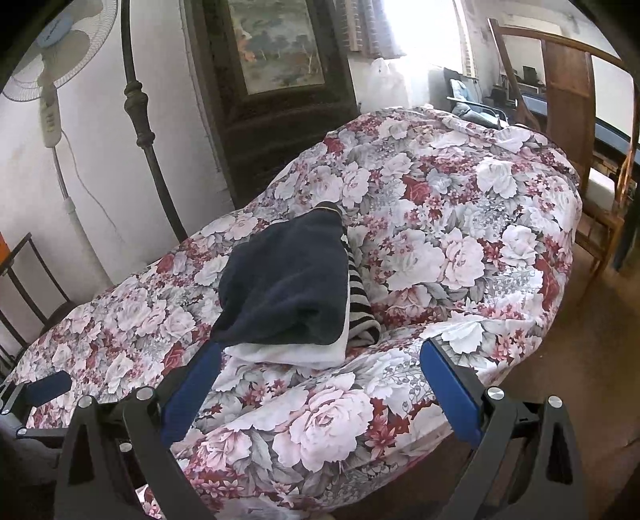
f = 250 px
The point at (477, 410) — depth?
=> 0.060 metres.
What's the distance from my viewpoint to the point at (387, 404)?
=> 0.189 metres.
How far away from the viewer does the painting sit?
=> 0.664 metres.
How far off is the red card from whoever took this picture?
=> No red card in view.
